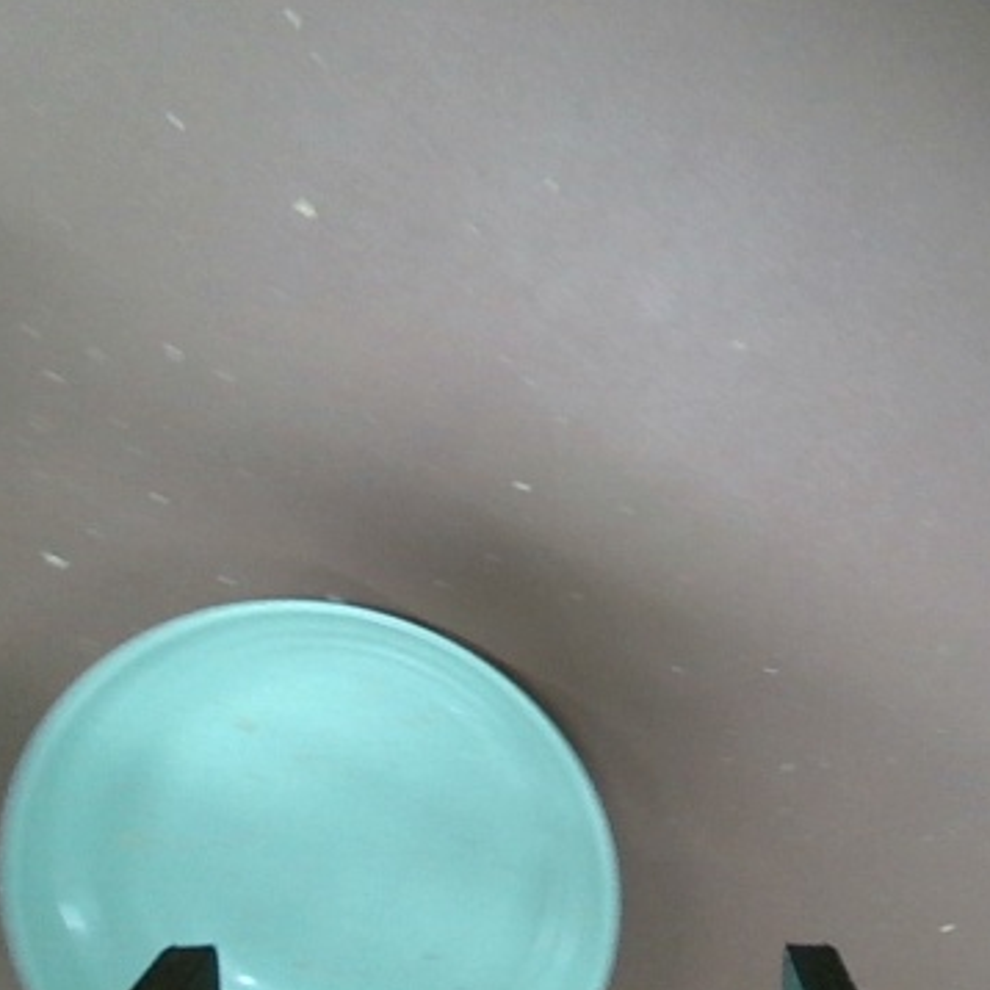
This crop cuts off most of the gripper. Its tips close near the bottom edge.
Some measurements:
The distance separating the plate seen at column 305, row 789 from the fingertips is 21.2 cm.
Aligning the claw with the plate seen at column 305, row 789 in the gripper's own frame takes 7.9 cm left and 2.8 cm down.
